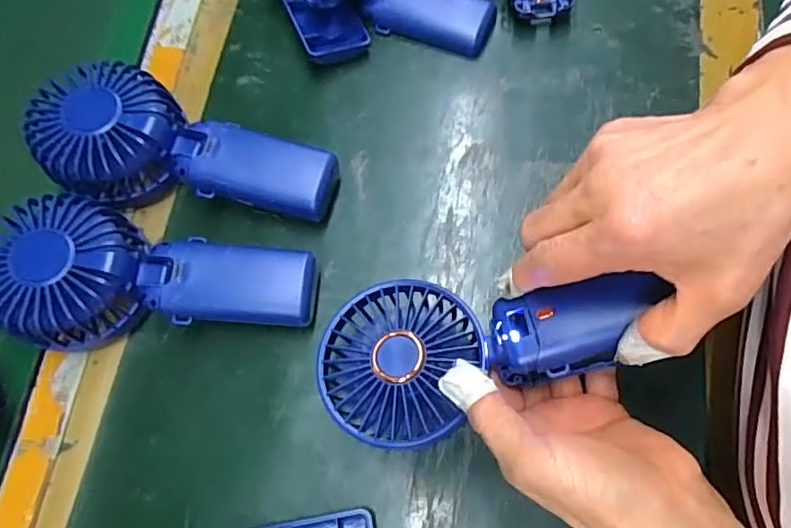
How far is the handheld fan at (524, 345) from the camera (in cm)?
27.4
